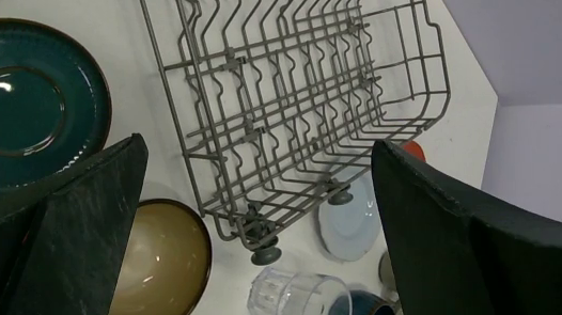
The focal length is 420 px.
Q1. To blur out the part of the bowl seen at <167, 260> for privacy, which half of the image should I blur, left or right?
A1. left

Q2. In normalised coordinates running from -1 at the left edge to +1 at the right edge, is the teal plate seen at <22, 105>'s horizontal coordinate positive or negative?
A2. negative

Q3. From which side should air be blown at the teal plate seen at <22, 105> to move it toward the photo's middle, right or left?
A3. left

